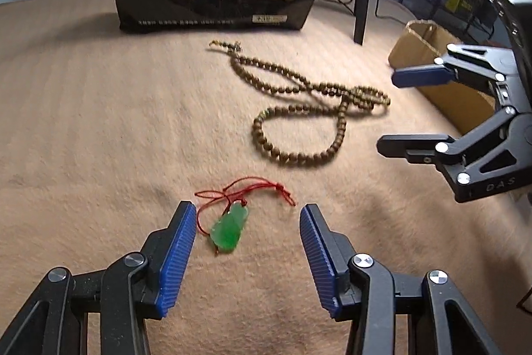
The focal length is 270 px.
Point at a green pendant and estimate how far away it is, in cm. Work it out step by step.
Location: (230, 228)
Edges: (217, 220), (240, 234)
Size in pixels = √((240 − 217)² + (234 − 220)²) = 27 px
Real size ≈ 1.6 cm
Distance = focal length × real size ÷ size in pixels = 270 × 1.6 ÷ 27 = 16.0 cm
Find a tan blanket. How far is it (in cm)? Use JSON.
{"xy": [28, 150], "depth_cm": 14.8}
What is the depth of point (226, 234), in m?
0.145
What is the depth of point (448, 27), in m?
1.867
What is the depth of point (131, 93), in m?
0.201
